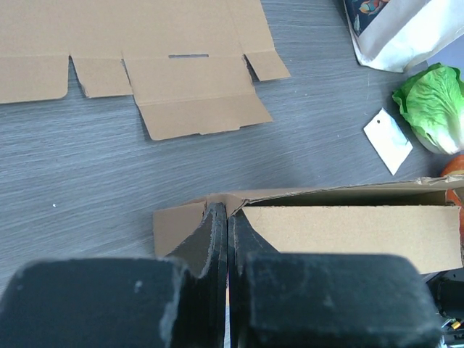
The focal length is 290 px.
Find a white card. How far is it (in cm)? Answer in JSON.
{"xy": [384, 133], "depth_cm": 54.5}
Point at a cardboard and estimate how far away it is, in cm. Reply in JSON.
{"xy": [175, 54], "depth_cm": 38.9}
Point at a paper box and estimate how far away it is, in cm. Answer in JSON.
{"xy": [407, 219], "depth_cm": 23.1}
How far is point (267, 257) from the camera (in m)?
0.034
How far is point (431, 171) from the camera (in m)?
0.593
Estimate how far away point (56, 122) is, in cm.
30.9
